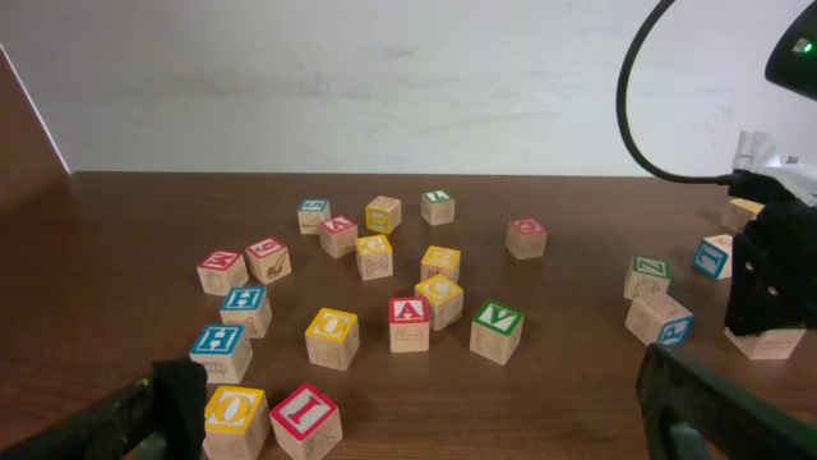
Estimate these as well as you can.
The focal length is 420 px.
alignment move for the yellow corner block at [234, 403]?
10.5 cm to the left, then 13.0 cm down
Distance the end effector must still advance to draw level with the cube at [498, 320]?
17.8 cm
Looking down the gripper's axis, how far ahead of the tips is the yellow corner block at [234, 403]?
10.6 cm
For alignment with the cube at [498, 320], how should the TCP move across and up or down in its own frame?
6.7 cm to the right, then 12.4 cm down
